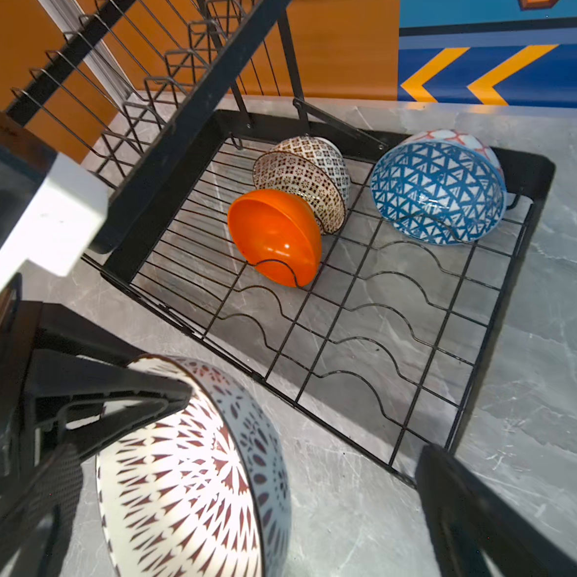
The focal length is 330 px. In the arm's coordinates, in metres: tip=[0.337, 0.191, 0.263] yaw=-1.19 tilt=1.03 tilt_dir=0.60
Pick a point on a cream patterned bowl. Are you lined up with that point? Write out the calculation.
Cream patterned bowl: pixel (194, 504)
Going straight down, the gripper lands at: (347, 470)
Offset right in the image ~ -0.068 m
Offset up in the image ~ -0.016 m
Image right, in the arm's axes = (cos(yaw), sin(yaw)) = (cos(-1.19), sin(-1.19)) = (0.372, -0.928)
Image up, in the arm's axes = (-sin(yaw), cos(yaw)) = (0.928, 0.372)
Move = offset right * image right + offset up * image up = -0.068 * (0.372, -0.928) + (-0.016) * (0.928, 0.372) = (-0.040, 0.057) m
Target = tip + move = (0.337, 0.191) + (-0.040, 0.057) = (0.297, 0.248) m
Distance to move = sqrt((-0.040)**2 + 0.057**2) = 0.070 m
Lined up (within 0.02 m)? 0.070 >= 0.02, so no
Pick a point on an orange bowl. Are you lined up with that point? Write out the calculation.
Orange bowl: pixel (273, 225)
Going straight down, the gripper lands at: (347, 470)
Offset right in the image ~ -0.042 m
Offset up in the image ~ 0.224 m
Image right, in the arm's axes = (cos(yaw), sin(yaw)) = (cos(-1.19), sin(-1.19)) = (0.372, -0.928)
Image up, in the arm's axes = (-sin(yaw), cos(yaw)) = (0.928, 0.372)
Move = offset right * image right + offset up * image up = -0.042 * (0.372, -0.928) + 0.224 * (0.928, 0.372) = (0.192, 0.122) m
Target = tip + move = (0.337, 0.191) + (0.192, 0.122) = (0.529, 0.313) m
Distance to move = sqrt(0.192**2 + 0.122**2) = 0.227 m
Lined up (within 0.02 m)? 0.227 >= 0.02, so no
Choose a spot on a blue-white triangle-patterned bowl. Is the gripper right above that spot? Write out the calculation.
Blue-white triangle-patterned bowl: pixel (437, 186)
Going straight down, the gripper lands at: (347, 470)
Offset right in the image ~ 0.133 m
Offset up in the image ~ 0.244 m
Image right, in the arm's axes = (cos(yaw), sin(yaw)) = (cos(-1.19), sin(-1.19)) = (0.372, -0.928)
Image up, in the arm's axes = (-sin(yaw), cos(yaw)) = (0.928, 0.372)
Move = offset right * image right + offset up * image up = 0.133 * (0.372, -0.928) + 0.244 * (0.928, 0.372) = (0.276, -0.033) m
Target = tip + move = (0.337, 0.191) + (0.276, -0.033) = (0.613, 0.158) m
Distance to move = sqrt(0.276**2 + (-0.033)**2) = 0.278 m
Lined up (within 0.02 m)? 0.278 >= 0.02, so no
